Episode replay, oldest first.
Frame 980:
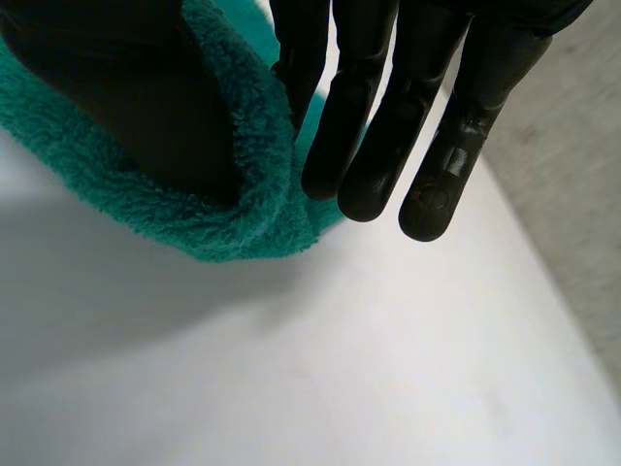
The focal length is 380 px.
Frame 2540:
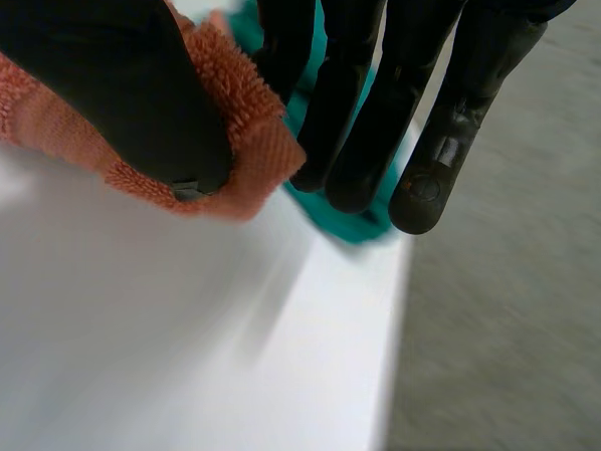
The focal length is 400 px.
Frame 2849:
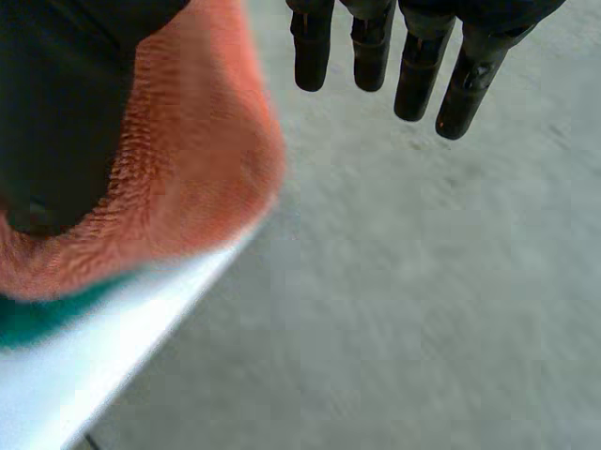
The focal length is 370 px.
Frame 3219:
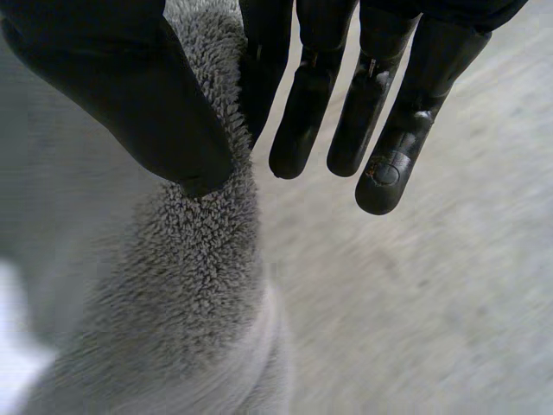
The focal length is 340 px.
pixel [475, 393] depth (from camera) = 21 inches
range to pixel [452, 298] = 23 inches
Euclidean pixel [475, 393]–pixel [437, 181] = 14 inches
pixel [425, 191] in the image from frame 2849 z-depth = 21 inches
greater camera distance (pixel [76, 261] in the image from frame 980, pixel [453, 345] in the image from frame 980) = pixel [453, 345] in the image from frame 980
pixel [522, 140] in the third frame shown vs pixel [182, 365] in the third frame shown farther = pixel [182, 365] in the third frame shown
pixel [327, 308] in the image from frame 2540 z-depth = 10 inches
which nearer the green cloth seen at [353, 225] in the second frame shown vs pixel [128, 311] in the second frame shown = pixel [128, 311] in the second frame shown
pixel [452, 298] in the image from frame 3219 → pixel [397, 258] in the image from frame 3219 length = 4 inches
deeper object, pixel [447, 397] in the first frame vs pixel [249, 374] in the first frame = pixel [447, 397] in the first frame
